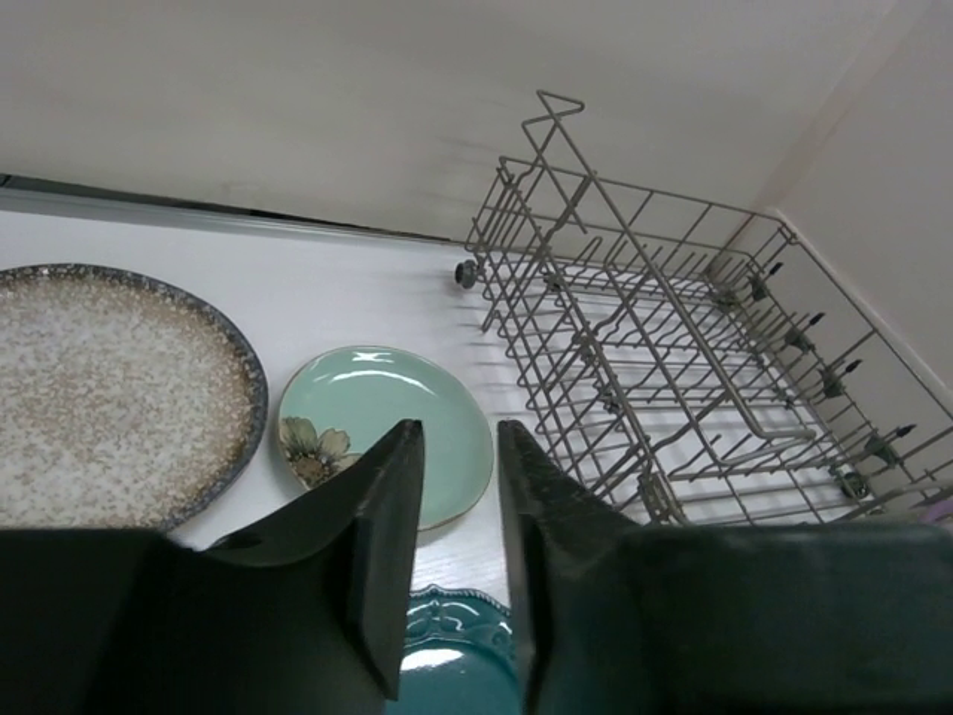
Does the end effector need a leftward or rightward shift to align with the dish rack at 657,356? Right
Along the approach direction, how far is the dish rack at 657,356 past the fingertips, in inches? 10.2in
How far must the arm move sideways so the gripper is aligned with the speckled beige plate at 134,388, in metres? Left: 0.274m
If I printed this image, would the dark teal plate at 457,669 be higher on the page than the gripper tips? No
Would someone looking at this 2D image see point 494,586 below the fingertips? Yes
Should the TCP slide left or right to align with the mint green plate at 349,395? Left
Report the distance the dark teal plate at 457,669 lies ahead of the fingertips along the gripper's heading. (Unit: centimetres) 1.3cm
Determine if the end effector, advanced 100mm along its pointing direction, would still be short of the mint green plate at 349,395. Yes
